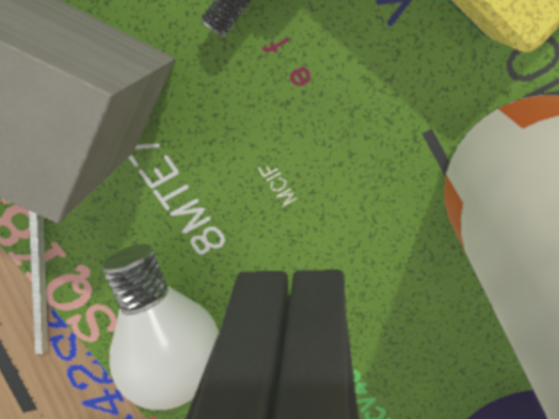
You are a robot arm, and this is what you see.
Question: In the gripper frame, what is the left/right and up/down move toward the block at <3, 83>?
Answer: 2 inches left / 2 inches up

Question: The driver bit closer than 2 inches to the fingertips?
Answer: No

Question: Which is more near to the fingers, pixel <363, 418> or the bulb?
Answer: The bulb

